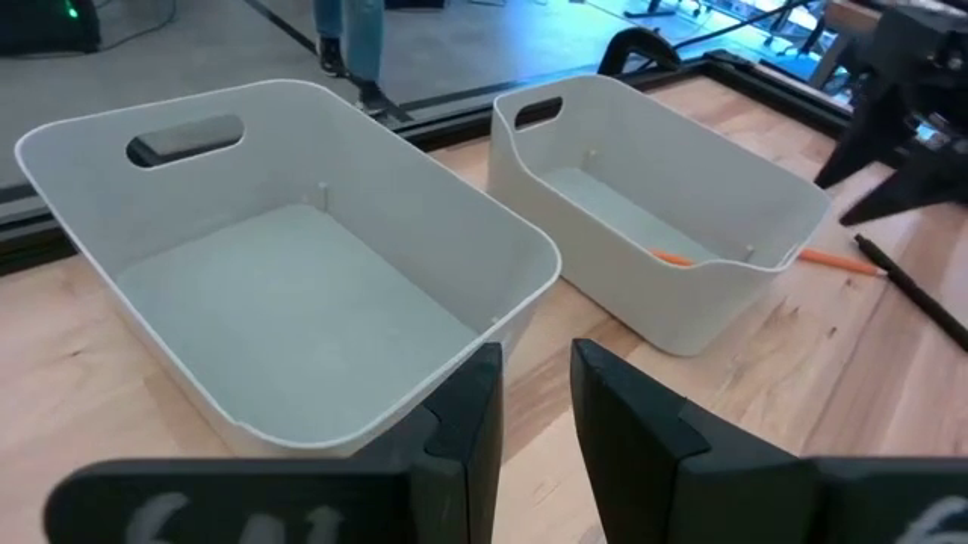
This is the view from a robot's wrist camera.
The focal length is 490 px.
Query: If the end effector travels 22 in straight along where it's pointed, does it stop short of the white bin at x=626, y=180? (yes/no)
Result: no
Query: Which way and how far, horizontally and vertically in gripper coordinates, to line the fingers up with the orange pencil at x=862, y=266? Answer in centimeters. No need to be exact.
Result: 30 cm to the right and 7 cm down
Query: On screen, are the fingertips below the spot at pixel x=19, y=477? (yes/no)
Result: no
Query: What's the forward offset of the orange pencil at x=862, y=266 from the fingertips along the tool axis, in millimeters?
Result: 289 mm
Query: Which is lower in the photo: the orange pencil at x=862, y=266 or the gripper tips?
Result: the gripper tips
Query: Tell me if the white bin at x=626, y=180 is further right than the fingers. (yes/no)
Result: yes
